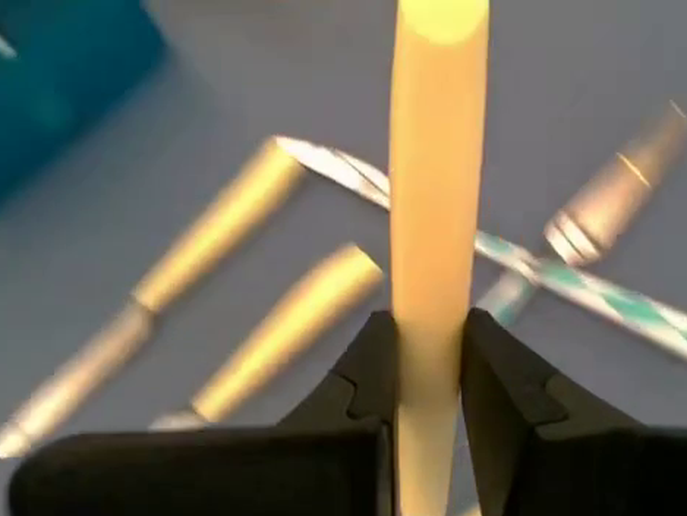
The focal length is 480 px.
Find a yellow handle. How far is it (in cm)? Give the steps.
Location: (334, 285)
Edges: (195, 410), (367, 256)
Apparent span = √((367 - 195)² + (410 - 256)²) = 231 px
Actual span ≈ 11.1 cm
Depth = focal length × actual span / apparent span = 480 × 11.1 / 231 = 23.1 cm
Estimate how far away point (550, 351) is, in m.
0.21
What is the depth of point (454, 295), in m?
0.10
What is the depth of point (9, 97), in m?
0.25
